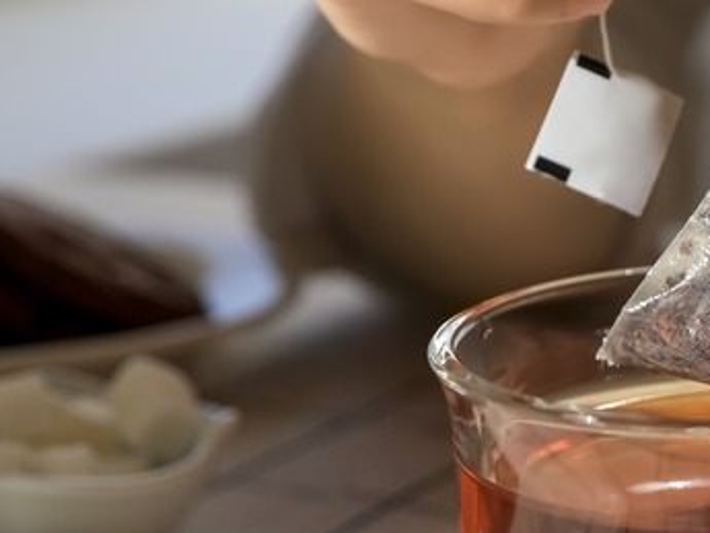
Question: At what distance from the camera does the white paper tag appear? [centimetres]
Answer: 44.8 centimetres

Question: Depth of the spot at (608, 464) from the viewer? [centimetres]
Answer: 40.1 centimetres

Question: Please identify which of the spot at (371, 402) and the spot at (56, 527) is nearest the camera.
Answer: the spot at (56, 527)

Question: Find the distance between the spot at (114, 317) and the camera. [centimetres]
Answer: 66.4 centimetres

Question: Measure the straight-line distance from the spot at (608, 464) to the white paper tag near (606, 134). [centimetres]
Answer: 7.0 centimetres

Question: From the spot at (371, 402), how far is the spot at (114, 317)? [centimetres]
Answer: 6.4 centimetres

